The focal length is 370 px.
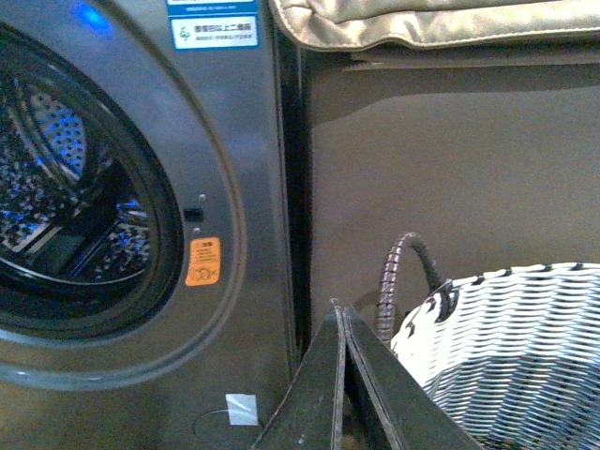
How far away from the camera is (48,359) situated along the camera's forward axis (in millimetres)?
488

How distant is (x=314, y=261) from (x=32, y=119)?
602 millimetres

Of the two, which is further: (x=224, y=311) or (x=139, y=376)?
(x=224, y=311)

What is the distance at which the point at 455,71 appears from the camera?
0.304m

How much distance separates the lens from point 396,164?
1.140ft

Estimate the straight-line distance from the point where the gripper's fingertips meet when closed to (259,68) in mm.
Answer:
240

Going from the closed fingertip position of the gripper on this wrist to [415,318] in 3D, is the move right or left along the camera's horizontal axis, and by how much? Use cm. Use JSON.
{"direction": "right", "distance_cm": 8.1}

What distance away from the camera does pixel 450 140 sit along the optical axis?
33.2cm

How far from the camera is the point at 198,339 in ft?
1.478

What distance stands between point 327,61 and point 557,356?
0.288 metres

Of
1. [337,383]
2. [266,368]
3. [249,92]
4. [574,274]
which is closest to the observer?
[337,383]

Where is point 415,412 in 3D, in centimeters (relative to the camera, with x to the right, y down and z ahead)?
(1.9, 3.0, 6.1)

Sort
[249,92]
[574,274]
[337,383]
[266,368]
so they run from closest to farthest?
[337,383] → [249,92] → [574,274] → [266,368]

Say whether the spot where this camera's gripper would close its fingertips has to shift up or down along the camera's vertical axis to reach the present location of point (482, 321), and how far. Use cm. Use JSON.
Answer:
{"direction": "down", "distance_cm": 6.9}

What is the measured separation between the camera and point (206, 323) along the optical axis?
43.6cm

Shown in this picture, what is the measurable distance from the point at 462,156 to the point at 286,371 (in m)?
0.329

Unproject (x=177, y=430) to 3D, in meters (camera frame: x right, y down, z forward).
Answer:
(-0.185, 0.303, 0.557)

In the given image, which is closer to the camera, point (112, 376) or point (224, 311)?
point (112, 376)

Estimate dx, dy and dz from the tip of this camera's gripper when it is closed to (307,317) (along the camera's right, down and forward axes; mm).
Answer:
(1, 89, 374)

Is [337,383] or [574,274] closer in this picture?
[337,383]

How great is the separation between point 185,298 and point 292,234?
14.2cm

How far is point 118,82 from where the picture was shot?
0.980 feet

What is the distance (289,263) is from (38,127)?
57.2 centimetres

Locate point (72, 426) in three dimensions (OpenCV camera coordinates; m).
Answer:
(-0.039, 0.033, 0.063)

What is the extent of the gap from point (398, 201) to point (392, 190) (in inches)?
0.52

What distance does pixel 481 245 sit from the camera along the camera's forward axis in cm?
39.1

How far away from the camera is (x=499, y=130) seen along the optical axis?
0.326 meters
